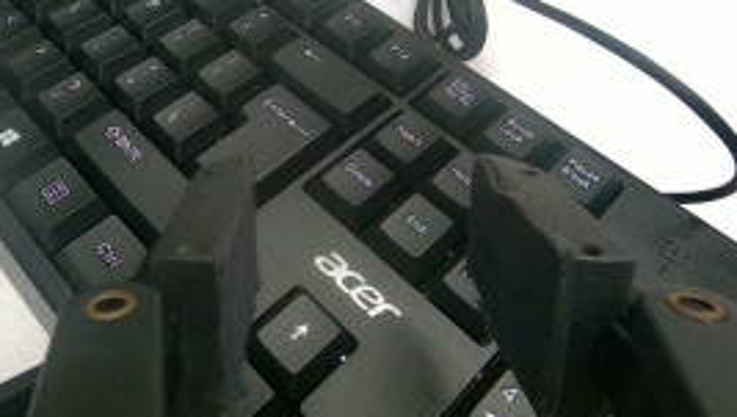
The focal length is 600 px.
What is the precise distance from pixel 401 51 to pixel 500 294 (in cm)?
10.1

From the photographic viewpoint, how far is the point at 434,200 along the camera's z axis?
0.487 ft

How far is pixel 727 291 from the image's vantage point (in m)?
0.145

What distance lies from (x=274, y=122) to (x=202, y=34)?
4.1 centimetres

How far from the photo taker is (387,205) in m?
0.150

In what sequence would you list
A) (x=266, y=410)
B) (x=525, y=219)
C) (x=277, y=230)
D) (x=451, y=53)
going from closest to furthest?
(x=525, y=219) < (x=266, y=410) < (x=277, y=230) < (x=451, y=53)

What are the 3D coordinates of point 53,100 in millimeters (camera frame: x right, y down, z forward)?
(-86, -29, 154)

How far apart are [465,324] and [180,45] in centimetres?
11.0

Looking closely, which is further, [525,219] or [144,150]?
[144,150]

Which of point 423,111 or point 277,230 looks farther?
point 423,111

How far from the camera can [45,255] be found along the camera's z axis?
0.135 metres

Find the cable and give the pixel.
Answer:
(467, 17)

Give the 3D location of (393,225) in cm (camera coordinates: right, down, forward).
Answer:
(0.6, 0.4, 14.3)

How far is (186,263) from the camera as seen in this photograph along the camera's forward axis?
72mm

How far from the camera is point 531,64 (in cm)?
21.0

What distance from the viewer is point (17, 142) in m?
0.147

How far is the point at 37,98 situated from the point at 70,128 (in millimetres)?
15

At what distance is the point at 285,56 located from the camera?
0.554 feet
